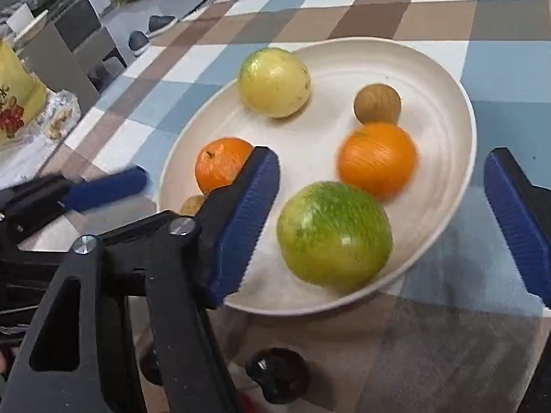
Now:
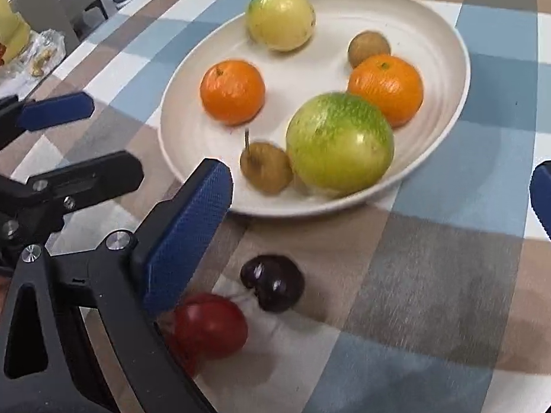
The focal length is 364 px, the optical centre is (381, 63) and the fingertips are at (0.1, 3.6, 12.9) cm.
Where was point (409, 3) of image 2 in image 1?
[406, 52]
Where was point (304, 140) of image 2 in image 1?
[289, 241]
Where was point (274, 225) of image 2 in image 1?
[277, 321]
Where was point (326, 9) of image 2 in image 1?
[323, 64]
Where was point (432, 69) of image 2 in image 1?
[438, 127]
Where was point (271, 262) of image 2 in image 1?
[276, 357]
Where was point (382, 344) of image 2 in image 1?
out of view
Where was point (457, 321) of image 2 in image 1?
[470, 409]
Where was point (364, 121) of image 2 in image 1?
[348, 222]
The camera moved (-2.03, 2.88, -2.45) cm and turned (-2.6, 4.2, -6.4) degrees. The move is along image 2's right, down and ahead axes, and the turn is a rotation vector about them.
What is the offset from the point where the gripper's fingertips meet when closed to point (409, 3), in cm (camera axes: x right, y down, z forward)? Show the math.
Match in image 1: (406, 52)
Lens distortion: small
With the camera's turn undone = (406, 52) rotated by (2.6, -4.2, 6.4) degrees = (381, 37)
Parallax in y = 37 - 3 = 34 px
Pixels from centre = 37 - 63 = -26 px
Depth = (focal length · move down - pixels from centre · move ahead) / parallax = (364 · 2.88 - (-26) · (-2.45)) / 34 = (1048.32 - 63.7) / 34 = 984.62 / 34 = 29.0 cm
Right of the camera = (x - centre x) · depth / focal length = (409 - 381) · 29.0 / 364 = 2.2 cm
Down from the camera = (y - centre y) · depth / focal length = (3 - 63) · 29.0 / 364 = -4.8 cm
From the fingertips = (right, down, depth) - fingertips = (2.2, -4.8, 29.0) - (0.1, 3.6, 12.9) = (2.1, -8.4, 16.1) cm
Would closing now pinch that exact spot? no
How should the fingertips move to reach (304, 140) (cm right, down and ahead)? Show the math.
Match in image 1: (289, 241)
Lens distortion: too large to triangulate
Depth by eye ≈ 16.3 cm
Right of the camera ≈ -3.6 cm
Down from the camera ≈ 3.6 cm
From the fingertips = (right, down, depth) - fingertips = (-3.6, 3.6, 16.3) - (0.1, 3.6, 12.9) = (-3.7, 0.0, 3.4) cm
Would closing now pinch that exact spot? no
